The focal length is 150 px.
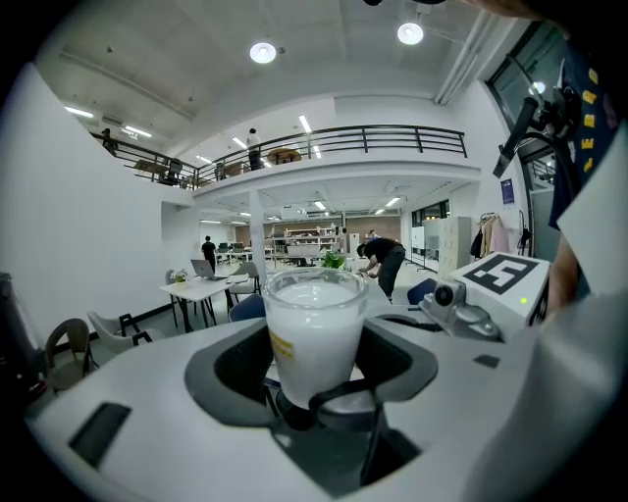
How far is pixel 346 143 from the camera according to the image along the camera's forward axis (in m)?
2.98

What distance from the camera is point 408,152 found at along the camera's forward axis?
2.42m

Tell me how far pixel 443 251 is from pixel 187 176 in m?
8.14

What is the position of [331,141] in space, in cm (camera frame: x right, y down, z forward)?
(41.1, -250.5, 305.8)

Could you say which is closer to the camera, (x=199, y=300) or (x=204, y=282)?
(x=199, y=300)

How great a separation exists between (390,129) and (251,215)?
388.8 cm

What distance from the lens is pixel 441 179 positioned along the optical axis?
2.58 metres

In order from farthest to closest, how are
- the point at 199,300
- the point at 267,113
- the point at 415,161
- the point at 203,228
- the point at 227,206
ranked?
the point at 203,228
the point at 227,206
the point at 267,113
the point at 415,161
the point at 199,300

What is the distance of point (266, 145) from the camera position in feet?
11.25

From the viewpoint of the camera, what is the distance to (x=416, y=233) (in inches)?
202.19

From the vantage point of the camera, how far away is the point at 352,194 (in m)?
4.67

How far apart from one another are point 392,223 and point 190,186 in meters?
8.09

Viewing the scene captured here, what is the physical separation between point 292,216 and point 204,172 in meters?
3.68

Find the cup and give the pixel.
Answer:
[314,328]

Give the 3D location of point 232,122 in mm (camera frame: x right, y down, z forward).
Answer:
(-2513, -3869, 3397)

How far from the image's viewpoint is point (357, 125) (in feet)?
9.71

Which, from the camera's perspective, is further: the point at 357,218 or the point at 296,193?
the point at 357,218

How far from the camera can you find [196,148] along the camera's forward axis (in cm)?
477.8
